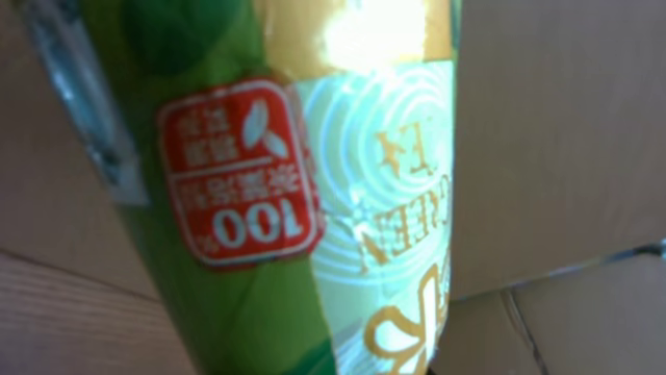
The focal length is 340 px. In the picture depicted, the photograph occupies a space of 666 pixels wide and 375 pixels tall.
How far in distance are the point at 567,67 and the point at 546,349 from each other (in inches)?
21.90

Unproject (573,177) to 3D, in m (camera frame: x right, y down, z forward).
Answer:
(0.262, -0.009, 0.359)

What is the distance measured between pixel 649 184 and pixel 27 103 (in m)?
0.607

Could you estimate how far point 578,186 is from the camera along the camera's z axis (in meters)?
0.372

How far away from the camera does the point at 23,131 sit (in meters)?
0.248

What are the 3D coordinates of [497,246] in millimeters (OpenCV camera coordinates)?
(235, 85, 470)

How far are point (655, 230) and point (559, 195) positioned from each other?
9.89 inches

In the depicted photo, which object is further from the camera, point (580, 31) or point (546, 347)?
point (546, 347)

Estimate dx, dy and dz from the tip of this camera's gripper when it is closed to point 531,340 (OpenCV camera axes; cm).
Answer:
(36.9, 24.8, 51.8)

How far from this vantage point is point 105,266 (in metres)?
0.397

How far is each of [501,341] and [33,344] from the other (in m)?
0.697

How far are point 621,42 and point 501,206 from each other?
19.5cm

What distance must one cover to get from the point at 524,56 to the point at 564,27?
0.028m

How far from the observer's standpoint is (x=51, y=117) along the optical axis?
241 millimetres

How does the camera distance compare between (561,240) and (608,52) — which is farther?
(561,240)

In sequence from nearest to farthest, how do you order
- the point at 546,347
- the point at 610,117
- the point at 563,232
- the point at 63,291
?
the point at 610,117
the point at 63,291
the point at 563,232
the point at 546,347

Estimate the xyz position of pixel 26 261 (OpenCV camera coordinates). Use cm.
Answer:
(-31.1, 7.8, 34.2)

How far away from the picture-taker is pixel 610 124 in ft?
1.006

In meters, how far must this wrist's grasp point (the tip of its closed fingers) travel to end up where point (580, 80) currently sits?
0.288

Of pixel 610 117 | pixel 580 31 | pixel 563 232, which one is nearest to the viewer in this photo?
pixel 580 31

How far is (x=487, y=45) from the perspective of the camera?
231mm

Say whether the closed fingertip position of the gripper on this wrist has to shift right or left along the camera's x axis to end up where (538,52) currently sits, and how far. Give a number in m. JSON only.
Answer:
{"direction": "right", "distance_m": 0.150}

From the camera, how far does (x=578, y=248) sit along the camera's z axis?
505 mm

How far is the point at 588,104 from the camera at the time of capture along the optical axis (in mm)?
286

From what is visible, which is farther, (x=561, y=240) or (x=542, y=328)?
(x=542, y=328)

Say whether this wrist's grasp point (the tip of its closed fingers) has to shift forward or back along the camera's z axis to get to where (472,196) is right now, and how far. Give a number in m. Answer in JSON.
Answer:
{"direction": "forward", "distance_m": 0.272}

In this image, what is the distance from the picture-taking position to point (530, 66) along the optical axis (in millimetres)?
249
